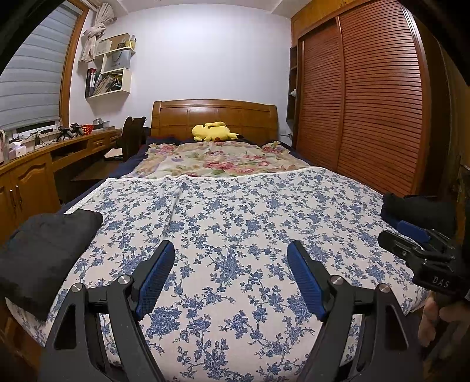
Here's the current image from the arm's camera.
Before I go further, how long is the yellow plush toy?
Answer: 0.37 metres
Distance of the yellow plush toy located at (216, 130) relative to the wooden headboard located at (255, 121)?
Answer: 0.52 metres
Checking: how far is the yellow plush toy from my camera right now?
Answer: 1.73 metres
